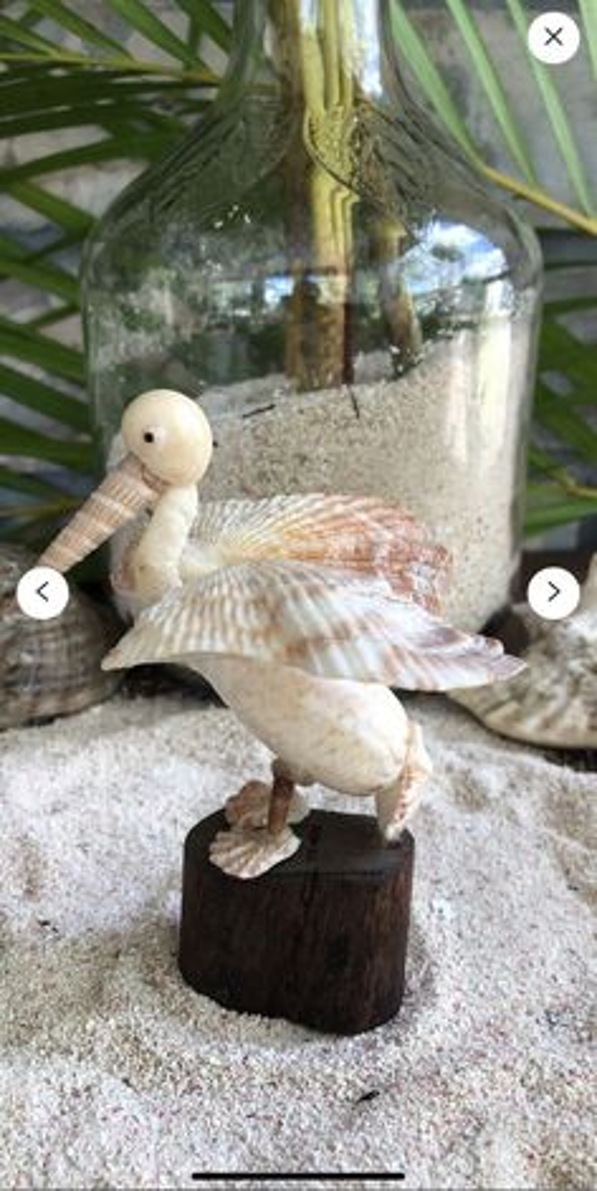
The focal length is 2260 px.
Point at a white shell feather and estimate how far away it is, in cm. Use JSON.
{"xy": [312, 628], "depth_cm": 51.3}
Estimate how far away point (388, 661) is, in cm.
51.1
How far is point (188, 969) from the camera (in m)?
0.577
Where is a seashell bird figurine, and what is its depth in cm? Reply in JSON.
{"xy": [279, 623], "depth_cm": 51.4}
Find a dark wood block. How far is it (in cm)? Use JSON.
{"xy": [302, 926], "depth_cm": 55.7}
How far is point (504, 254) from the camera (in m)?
0.733
